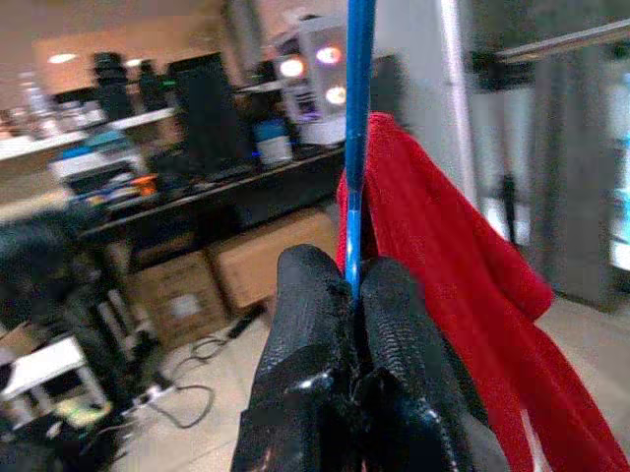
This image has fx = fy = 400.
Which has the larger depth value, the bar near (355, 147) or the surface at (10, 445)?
the surface at (10, 445)
